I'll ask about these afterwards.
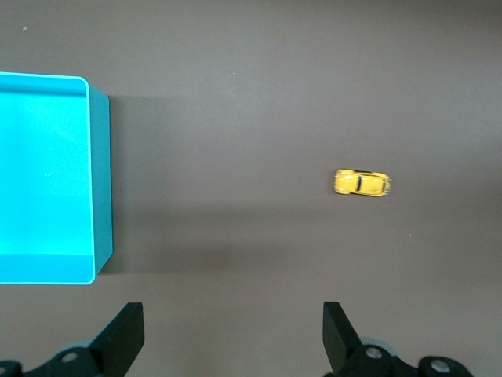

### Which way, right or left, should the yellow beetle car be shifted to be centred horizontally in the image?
left

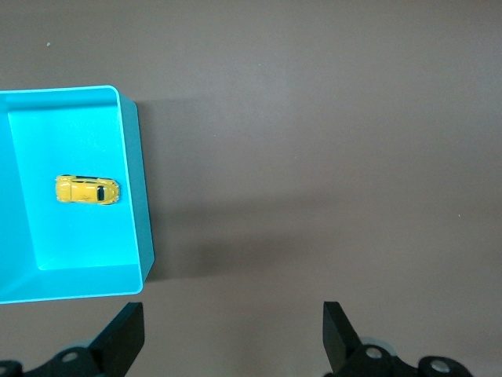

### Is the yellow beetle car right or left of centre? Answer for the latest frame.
left

